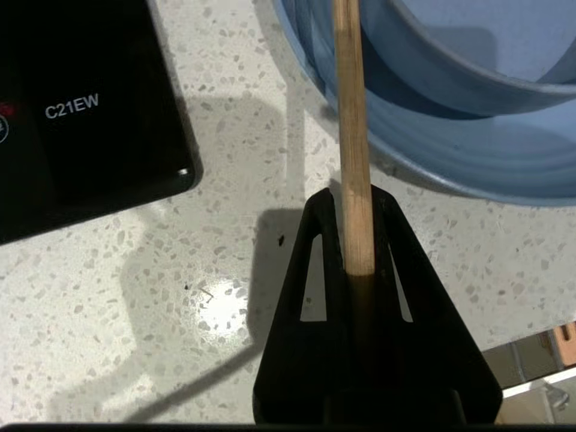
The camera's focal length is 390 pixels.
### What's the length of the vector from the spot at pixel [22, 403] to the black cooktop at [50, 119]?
0.125 m.

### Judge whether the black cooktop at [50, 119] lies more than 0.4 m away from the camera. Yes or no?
No.

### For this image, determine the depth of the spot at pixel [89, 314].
0.176 m.

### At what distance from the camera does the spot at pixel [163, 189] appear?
0.170 m.

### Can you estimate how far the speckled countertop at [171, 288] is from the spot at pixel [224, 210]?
0.041 m.

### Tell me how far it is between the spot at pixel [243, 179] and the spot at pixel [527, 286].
0.137 m.

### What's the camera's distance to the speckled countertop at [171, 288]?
0.174 m.

